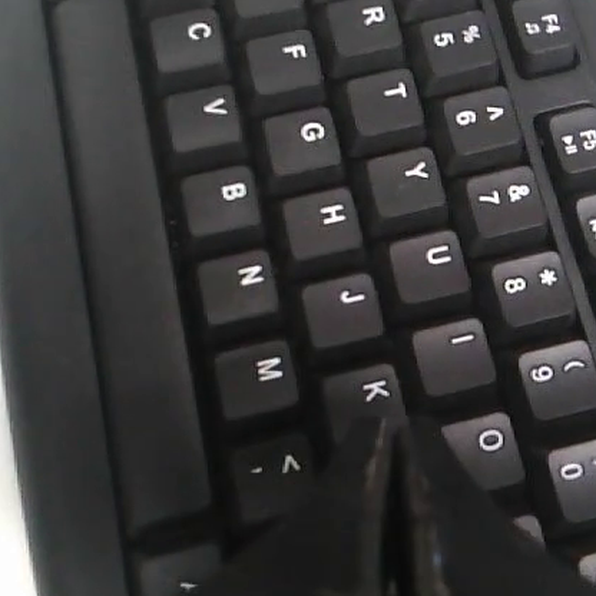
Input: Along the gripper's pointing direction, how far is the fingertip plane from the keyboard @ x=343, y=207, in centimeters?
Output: Roughly 4.3 cm.
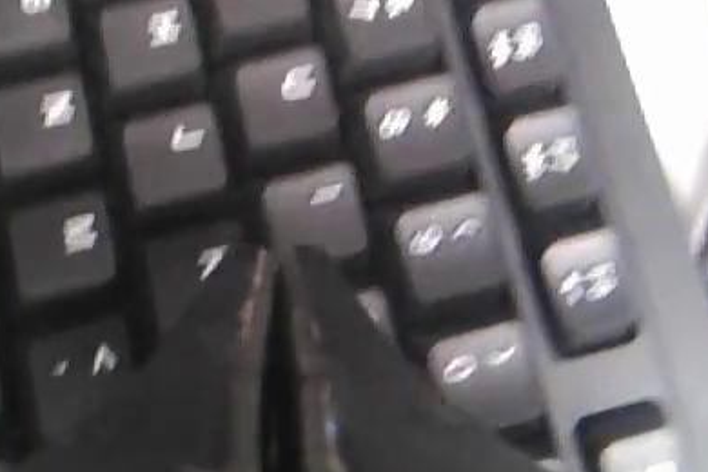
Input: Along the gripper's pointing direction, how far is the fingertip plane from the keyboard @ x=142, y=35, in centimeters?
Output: Roughly 3.8 cm.
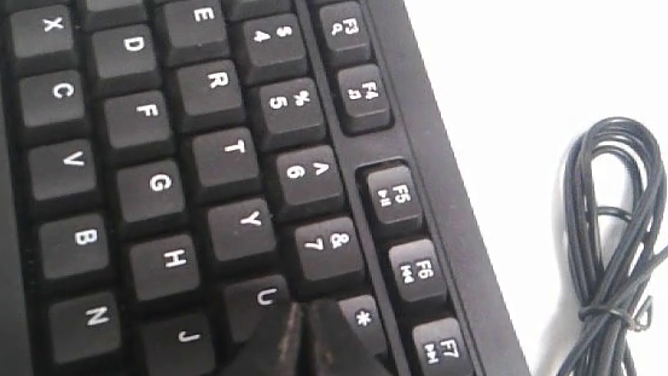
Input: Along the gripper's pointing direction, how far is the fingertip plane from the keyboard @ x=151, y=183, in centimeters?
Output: Roughly 3.6 cm.
